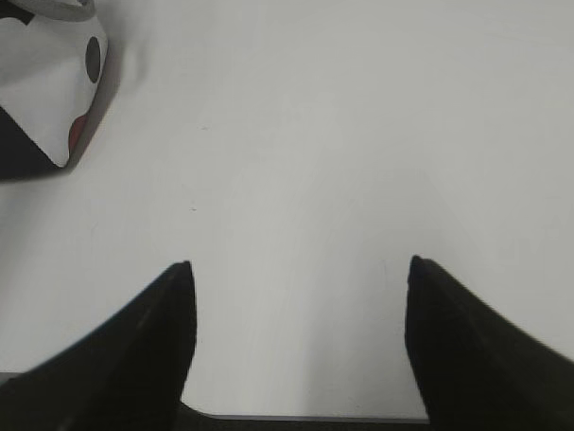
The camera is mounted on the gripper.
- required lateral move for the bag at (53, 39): left
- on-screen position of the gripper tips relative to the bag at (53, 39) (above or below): below
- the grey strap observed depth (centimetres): 40.0
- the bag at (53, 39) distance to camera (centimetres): 42.1
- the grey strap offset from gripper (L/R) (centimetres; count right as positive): -20.5
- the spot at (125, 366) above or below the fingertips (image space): below
